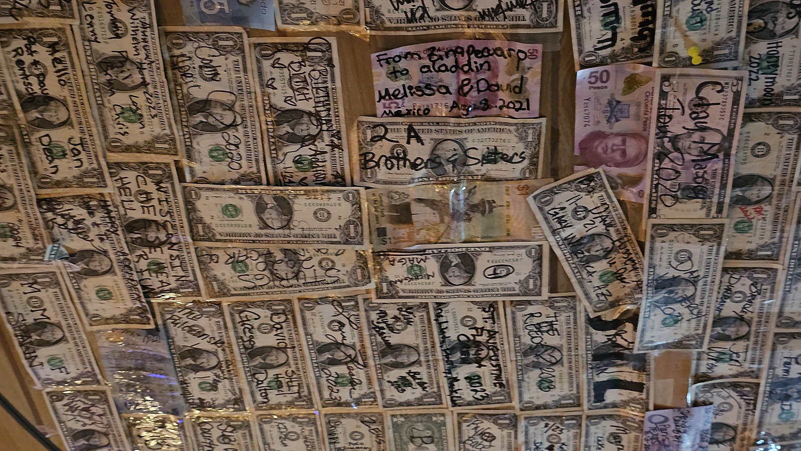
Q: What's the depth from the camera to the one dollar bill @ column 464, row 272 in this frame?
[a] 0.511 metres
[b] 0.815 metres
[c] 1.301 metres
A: a
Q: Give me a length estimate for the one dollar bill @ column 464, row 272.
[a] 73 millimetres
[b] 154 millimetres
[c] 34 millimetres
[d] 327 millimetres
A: b
